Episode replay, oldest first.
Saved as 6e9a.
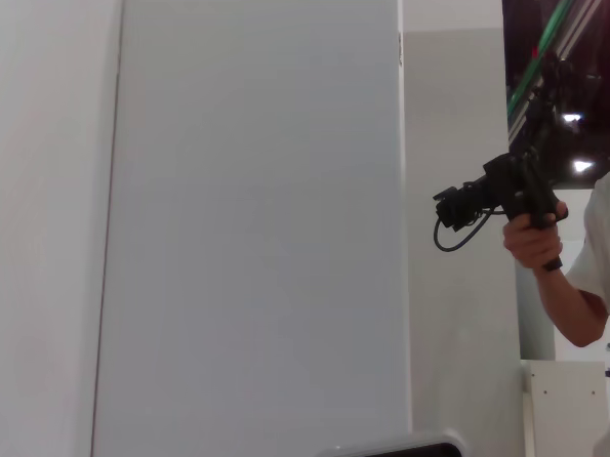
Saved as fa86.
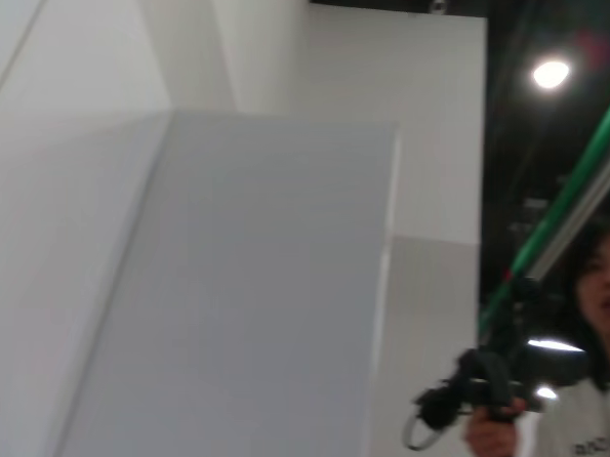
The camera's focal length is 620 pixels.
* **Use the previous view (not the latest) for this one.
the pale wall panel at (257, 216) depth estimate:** 31.9 inches
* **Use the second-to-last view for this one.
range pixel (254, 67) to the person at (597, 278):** 26.7 inches
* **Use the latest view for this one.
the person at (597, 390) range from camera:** 44.6 inches
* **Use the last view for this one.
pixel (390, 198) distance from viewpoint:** 39.4 inches
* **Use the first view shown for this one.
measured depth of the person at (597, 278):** 42.3 inches
